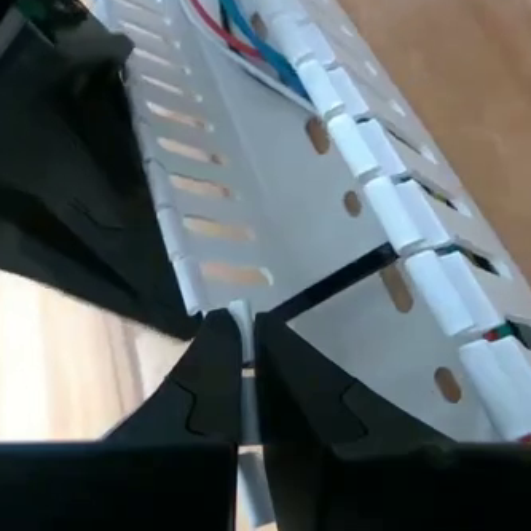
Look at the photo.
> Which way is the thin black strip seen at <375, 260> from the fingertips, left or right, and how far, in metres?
0.032m to the right
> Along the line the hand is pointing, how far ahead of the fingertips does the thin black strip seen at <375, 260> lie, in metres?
0.025m
